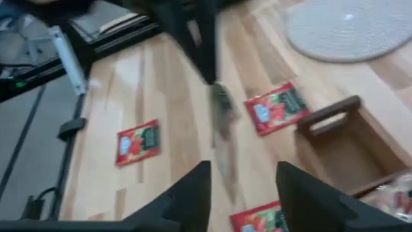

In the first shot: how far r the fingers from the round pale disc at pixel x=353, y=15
40.8 cm.
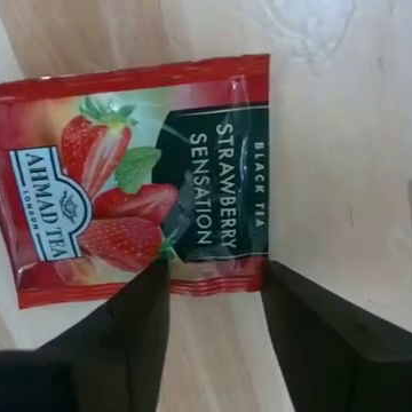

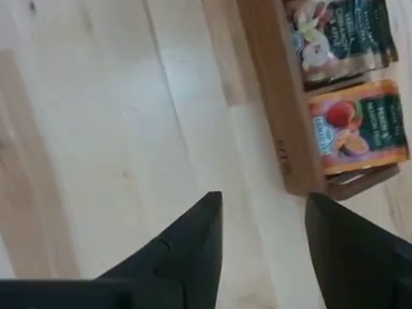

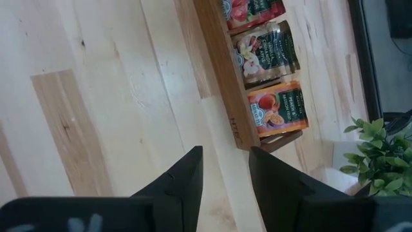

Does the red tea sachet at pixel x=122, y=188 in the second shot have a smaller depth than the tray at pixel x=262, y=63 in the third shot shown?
Yes.
